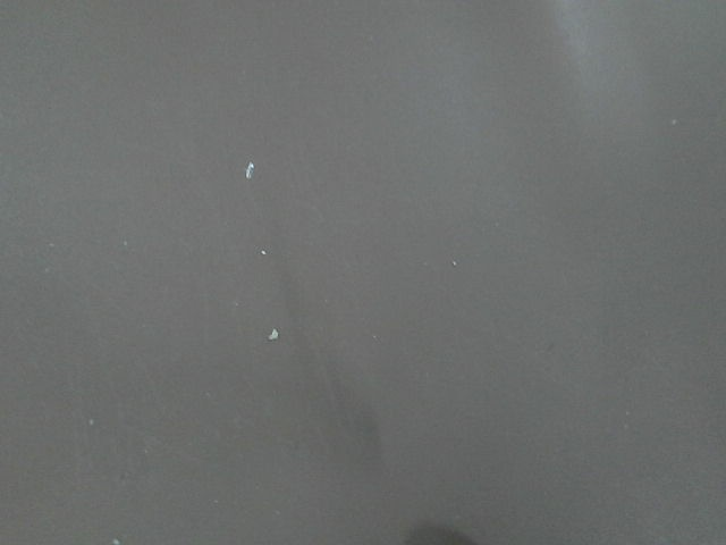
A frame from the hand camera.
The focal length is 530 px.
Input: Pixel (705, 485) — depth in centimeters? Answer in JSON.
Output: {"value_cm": 21.5}
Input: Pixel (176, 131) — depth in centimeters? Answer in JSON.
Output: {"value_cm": 23.5}
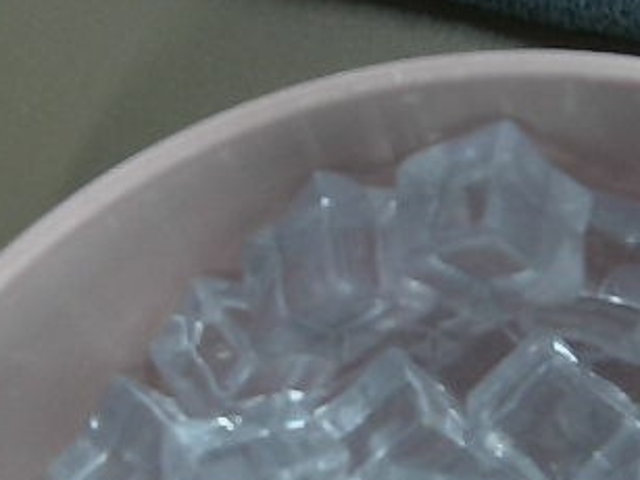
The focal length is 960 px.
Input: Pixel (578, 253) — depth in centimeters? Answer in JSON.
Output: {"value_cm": 14.9}
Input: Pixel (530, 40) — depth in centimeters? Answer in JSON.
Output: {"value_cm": 22.7}
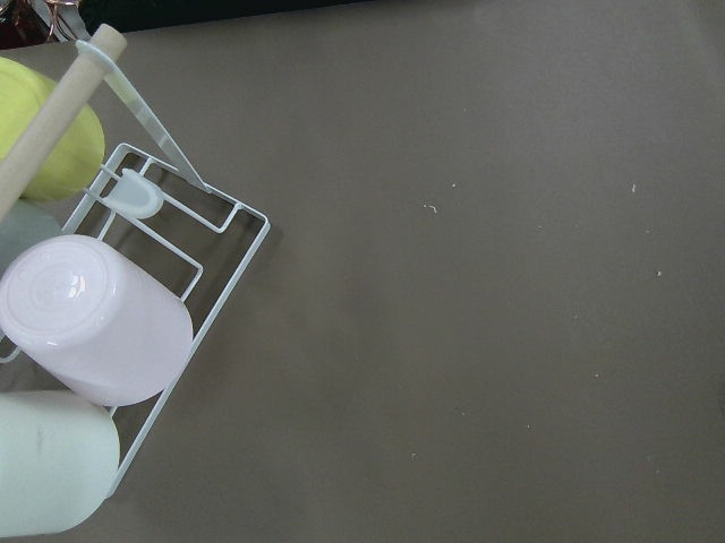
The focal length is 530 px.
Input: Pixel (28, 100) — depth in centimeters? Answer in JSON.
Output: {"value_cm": 25.5}
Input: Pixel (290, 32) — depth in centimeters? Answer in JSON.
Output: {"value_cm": 44.5}
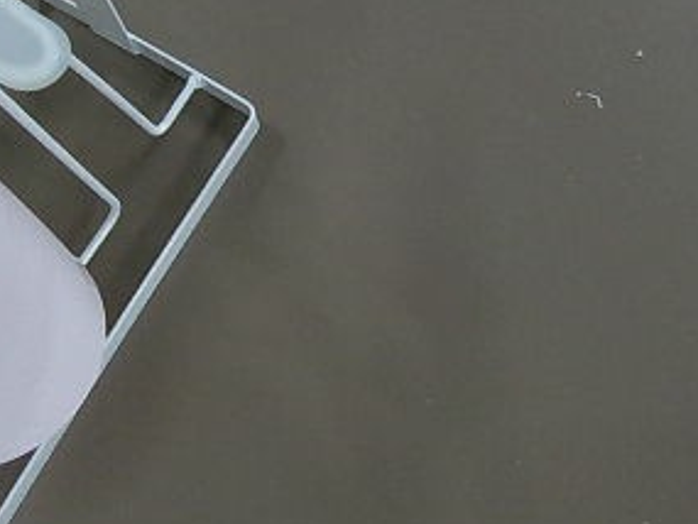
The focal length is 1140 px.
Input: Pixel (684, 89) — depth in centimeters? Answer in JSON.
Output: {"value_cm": 43.2}
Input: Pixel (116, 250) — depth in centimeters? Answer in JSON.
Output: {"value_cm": 42.3}
